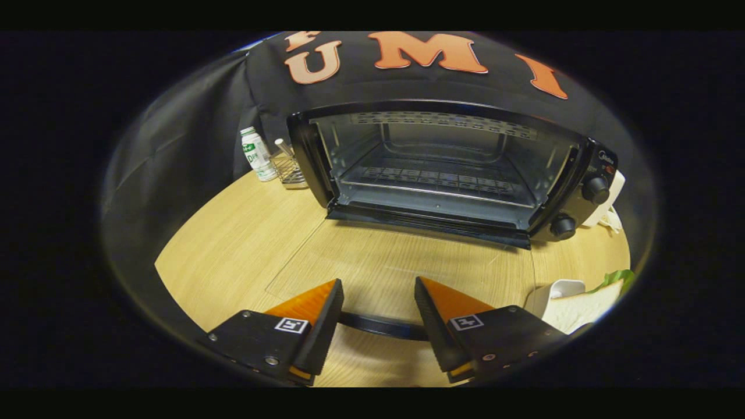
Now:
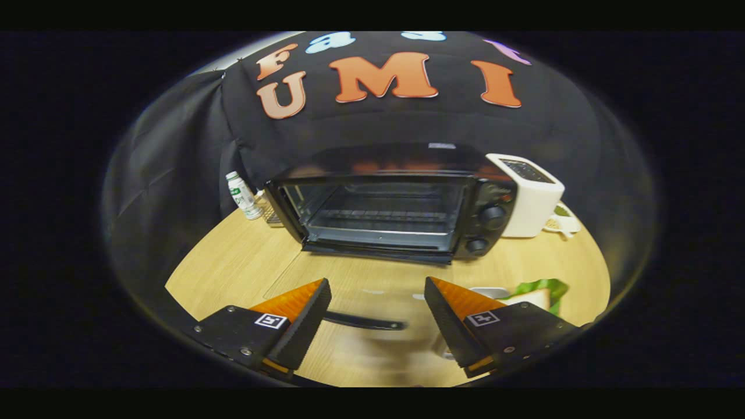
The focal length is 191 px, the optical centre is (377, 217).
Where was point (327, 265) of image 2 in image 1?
[360, 241]
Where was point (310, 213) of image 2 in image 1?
[345, 165]
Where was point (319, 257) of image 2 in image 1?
[350, 229]
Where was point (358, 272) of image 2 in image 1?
[405, 251]
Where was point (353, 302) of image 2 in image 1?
[396, 296]
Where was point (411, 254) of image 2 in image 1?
[482, 231]
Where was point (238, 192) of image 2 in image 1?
[252, 148]
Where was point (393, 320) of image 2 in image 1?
hidden
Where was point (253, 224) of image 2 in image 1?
[265, 186]
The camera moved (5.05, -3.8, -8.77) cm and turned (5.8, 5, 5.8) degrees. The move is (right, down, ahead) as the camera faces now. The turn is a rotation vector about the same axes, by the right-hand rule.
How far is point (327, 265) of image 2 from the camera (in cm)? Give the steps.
Match in image 1: (360, 241)
Lens distortion: too large to triangulate
Estimated depth: about 31.8 cm
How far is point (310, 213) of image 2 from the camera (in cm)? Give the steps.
Match in image 1: (345, 165)
Lens distortion: too large to triangulate
Estimated depth: about 33.9 cm
